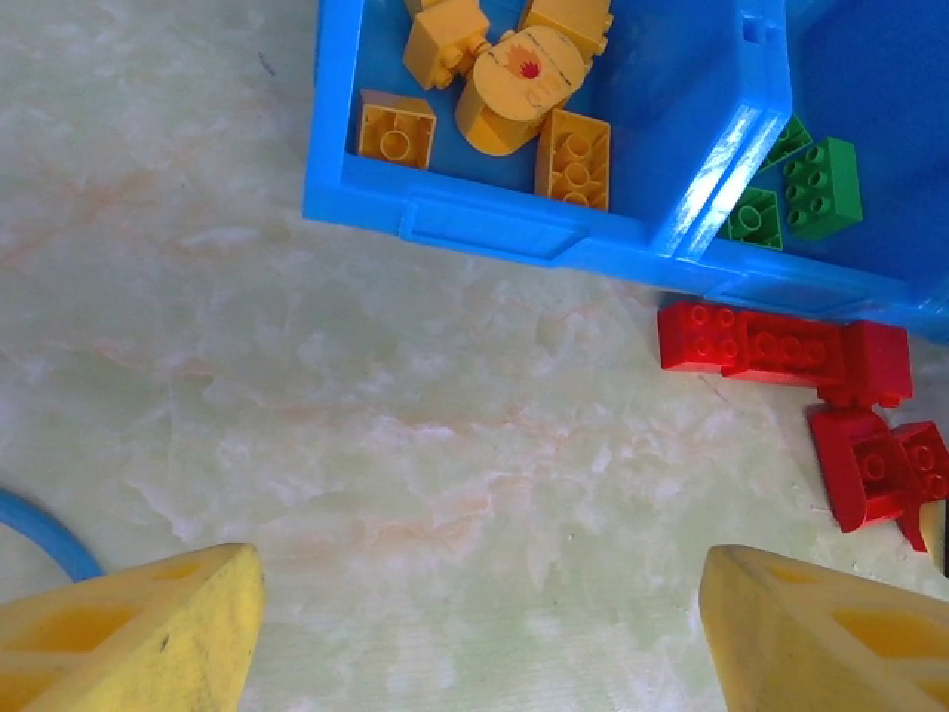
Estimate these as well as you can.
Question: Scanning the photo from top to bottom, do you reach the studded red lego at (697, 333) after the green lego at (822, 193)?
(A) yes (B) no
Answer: A

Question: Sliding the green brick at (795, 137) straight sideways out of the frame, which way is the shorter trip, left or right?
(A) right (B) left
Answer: A

